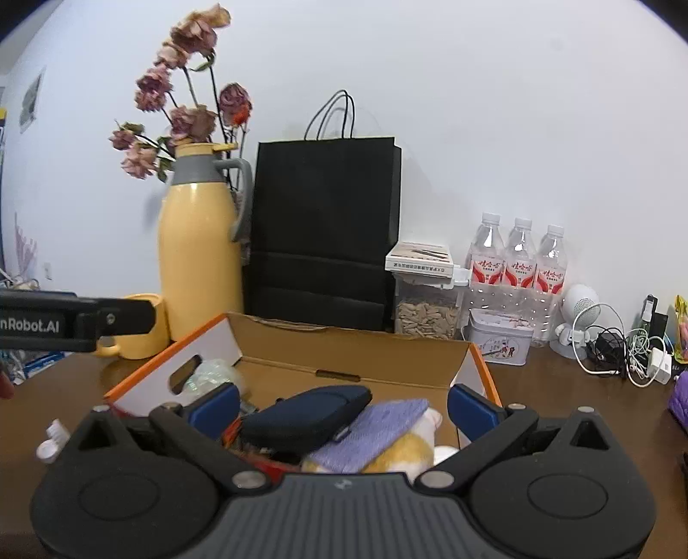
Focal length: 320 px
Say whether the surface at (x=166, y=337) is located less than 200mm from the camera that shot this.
No
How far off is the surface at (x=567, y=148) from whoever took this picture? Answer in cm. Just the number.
43
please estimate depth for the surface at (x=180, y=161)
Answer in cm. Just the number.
41
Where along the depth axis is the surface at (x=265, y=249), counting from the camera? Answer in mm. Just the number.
555
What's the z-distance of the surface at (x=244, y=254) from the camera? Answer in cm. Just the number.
57
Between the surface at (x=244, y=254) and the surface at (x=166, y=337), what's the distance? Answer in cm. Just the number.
21
